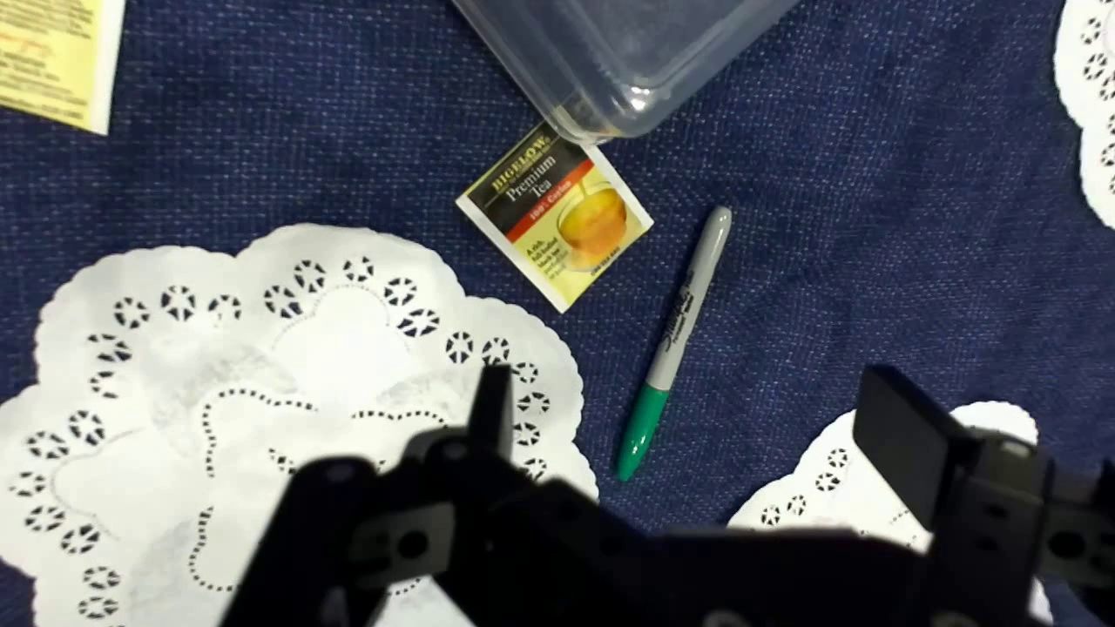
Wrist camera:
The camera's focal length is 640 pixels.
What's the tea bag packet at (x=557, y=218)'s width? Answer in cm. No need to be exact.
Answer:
Something like 6cm.
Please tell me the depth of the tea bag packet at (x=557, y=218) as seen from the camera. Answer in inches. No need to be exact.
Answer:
Depth: 10in.
